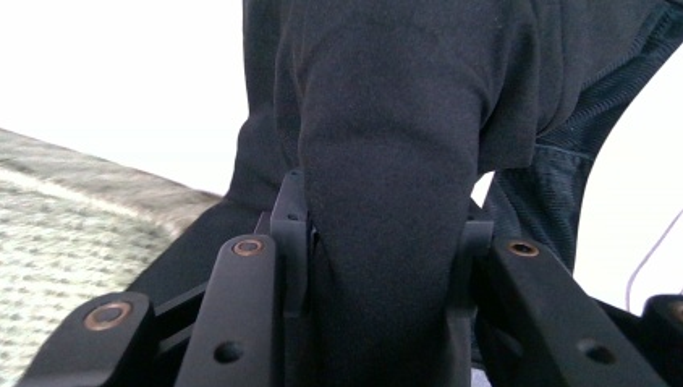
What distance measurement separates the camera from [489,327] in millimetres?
72

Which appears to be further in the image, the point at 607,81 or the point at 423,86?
the point at 607,81

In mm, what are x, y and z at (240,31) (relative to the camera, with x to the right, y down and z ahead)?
(-73, -117, 252)

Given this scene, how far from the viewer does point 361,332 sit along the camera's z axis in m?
0.08

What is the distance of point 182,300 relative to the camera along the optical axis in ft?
0.23

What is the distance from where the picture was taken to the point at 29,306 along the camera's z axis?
25.8cm

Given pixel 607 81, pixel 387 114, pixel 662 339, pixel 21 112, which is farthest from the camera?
pixel 607 81

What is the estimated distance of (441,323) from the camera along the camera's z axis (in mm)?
81

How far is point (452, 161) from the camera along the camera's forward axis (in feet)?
0.27

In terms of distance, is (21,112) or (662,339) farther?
(21,112)

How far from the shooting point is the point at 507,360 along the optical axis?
63mm

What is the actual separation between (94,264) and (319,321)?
24.7cm

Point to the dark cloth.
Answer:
(387, 161)

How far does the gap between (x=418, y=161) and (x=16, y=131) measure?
303 millimetres

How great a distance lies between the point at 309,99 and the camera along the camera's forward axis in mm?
88

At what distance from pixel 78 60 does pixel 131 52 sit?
0.124ft

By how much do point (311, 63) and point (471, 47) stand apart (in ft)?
0.13

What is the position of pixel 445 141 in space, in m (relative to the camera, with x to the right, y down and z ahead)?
(0.024, -0.012, 0.082)
